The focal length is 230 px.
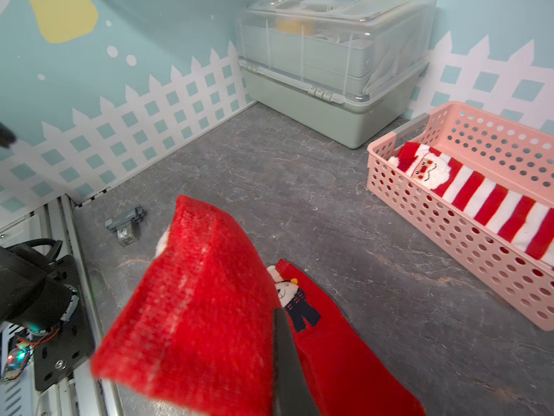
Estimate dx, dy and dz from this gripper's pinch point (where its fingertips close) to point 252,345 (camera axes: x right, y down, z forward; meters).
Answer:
(-0.002, -0.011, -0.028)

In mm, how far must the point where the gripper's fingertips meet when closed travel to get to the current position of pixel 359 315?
262

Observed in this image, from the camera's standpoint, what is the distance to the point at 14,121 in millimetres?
420

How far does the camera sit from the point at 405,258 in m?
0.359

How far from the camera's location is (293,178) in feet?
1.589

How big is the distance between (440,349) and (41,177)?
2.558 ft

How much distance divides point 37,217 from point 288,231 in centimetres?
56.2

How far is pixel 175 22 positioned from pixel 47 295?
576mm

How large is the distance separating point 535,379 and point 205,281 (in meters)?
0.380

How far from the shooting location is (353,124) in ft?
1.530

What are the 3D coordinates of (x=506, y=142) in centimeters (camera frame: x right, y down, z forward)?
(38.0, -10.2, 40.7)

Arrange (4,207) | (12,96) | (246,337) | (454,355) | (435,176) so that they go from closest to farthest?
(246,337), (454,355), (435,176), (12,96), (4,207)

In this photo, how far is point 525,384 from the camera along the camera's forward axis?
263mm

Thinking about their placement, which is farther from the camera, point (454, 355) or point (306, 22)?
point (306, 22)

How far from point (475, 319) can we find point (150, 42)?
753 millimetres

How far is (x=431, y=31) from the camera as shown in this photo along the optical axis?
1.572ft

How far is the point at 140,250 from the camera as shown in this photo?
41.2 cm

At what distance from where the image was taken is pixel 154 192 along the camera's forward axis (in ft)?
1.658

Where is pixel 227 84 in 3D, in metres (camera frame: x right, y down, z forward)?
(-0.154, -0.356, 0.699)

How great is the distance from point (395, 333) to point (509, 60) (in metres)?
0.488

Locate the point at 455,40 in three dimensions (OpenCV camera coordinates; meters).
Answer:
(0.345, -0.302, 0.463)

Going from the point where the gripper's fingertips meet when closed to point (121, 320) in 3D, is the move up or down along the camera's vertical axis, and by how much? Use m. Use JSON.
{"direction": "up", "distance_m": 0.023}

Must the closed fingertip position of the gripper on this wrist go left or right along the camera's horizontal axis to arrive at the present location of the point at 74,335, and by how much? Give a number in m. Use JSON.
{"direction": "left", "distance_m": 0.288}

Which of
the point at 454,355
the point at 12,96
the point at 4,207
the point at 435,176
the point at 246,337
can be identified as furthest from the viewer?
the point at 4,207

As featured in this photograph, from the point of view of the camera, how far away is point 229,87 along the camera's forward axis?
70.9cm

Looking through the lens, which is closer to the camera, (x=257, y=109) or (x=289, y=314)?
(x=289, y=314)

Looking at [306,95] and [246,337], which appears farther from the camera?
[306,95]
